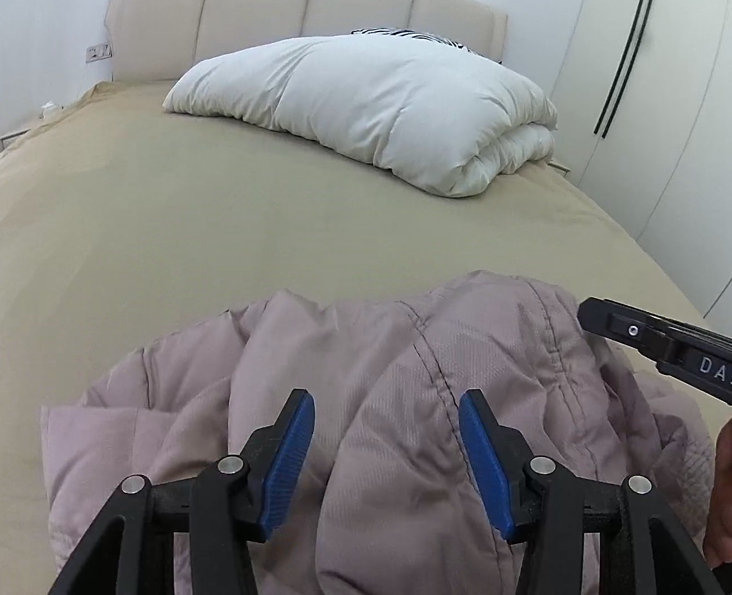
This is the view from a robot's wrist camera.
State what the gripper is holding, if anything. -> The gripper's jaws are open over mauve fabric and don't appear to be holding anything.
Can you tell how far pixel (309,25) is from the camera? Reply in plain English. -> The z-distance from the camera to pixel (309,25) is 1139 mm.
Please report the distance between the lens and the folded white duvet seen at (374,106). Reply in plain English. -> The depth of the folded white duvet seen at (374,106) is 515 mm.
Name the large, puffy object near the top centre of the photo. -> A folded white duvet
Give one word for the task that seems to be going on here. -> Folding
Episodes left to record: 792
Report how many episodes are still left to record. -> 792 episodes
Estimate, in the real 3D scene, the distance from the beige bed seen at (172,229) to the folded white duvet seen at (374,106). Reply in plain English. -> The direct distance between the beige bed seen at (172,229) and the folded white duvet seen at (374,106) works out to 367 mm.
